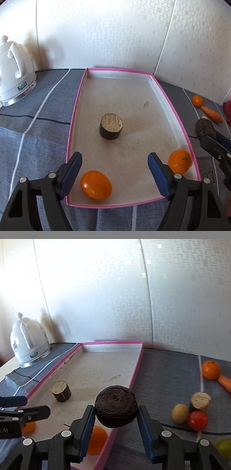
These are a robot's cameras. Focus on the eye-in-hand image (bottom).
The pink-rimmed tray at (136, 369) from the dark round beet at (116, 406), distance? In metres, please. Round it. 0.14m
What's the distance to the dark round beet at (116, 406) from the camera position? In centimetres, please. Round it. 11cm
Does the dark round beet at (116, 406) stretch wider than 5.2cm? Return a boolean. false
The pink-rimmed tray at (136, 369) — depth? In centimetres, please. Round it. 24cm
